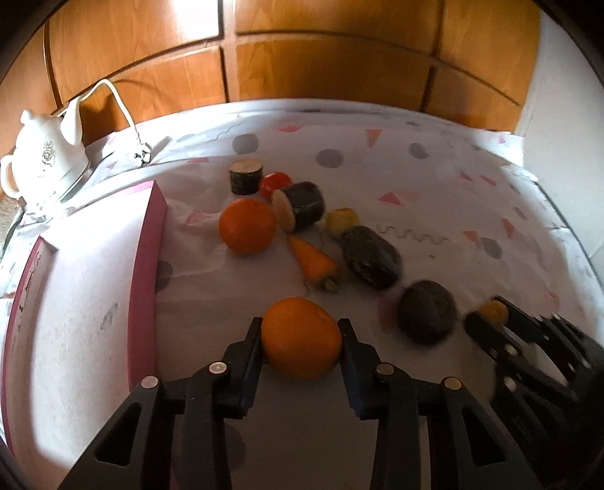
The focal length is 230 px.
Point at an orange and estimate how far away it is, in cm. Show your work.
Location: (301, 337)
Opposite edges: (261, 338), (341, 338)
Apparent size = 341 - 261 = 80 px
Real size ~ 3.5 cm
Distance from the camera = focal length * real size / apparent size = 230 * 3.5 / 80 = 10.1 cm
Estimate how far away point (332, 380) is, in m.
0.11
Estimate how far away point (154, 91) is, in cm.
26.5
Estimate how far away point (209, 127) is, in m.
0.30
